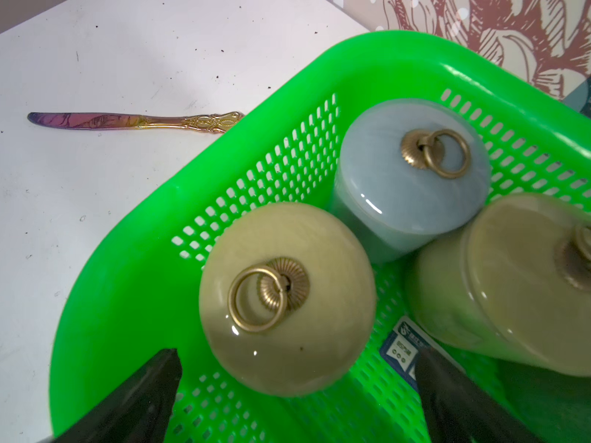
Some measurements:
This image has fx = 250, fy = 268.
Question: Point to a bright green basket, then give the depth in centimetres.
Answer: column 124, row 276, 11 cm

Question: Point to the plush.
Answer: No plush in view, so I can't say.

